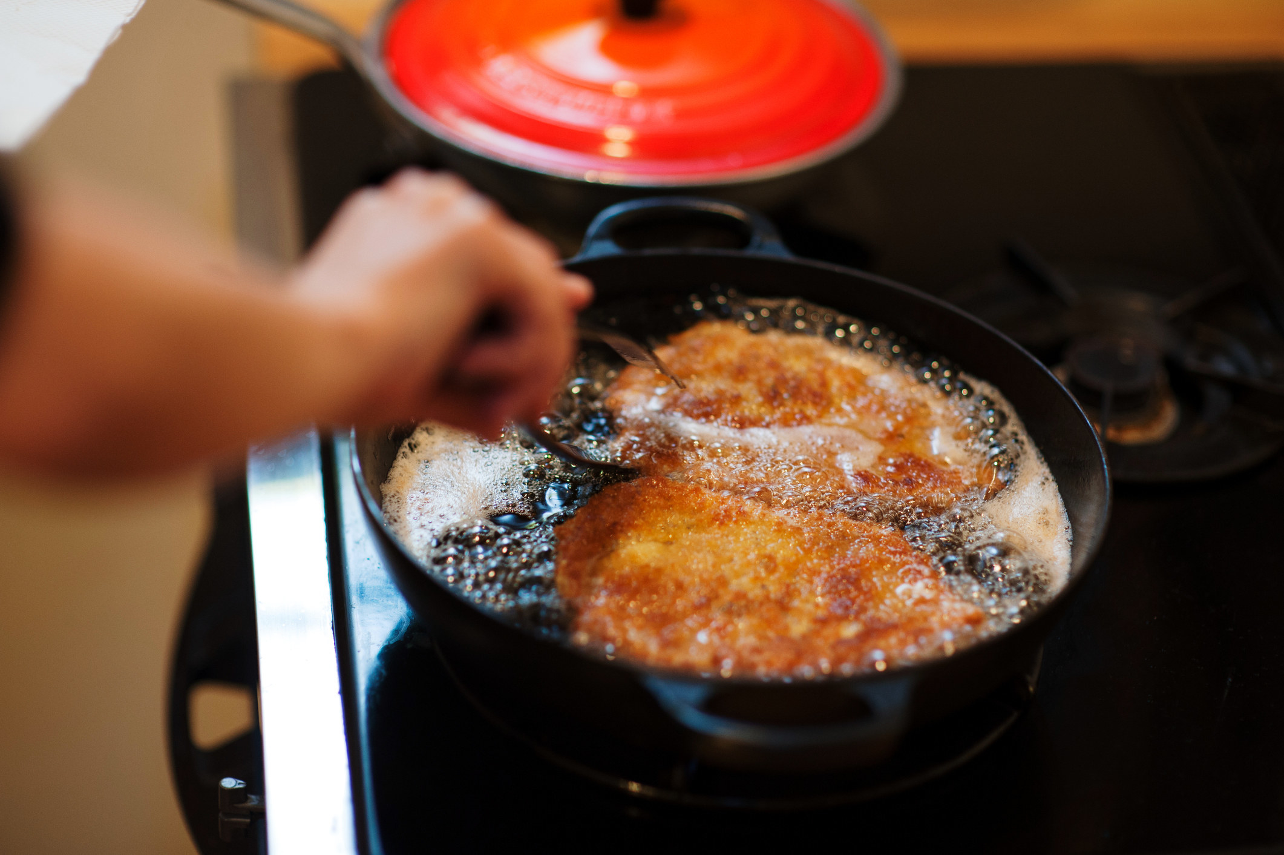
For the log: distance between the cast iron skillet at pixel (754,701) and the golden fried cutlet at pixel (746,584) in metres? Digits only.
0.095
